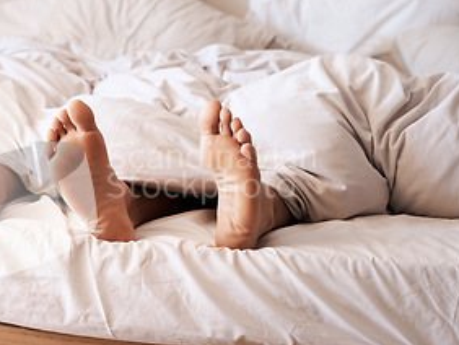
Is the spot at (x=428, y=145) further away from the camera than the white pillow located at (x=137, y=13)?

Nope

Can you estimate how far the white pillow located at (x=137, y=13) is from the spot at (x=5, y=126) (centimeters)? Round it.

118 cm

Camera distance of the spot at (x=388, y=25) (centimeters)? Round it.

365 cm

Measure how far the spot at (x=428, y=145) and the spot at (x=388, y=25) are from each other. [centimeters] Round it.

116 cm

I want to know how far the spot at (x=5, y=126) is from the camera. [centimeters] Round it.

271 cm

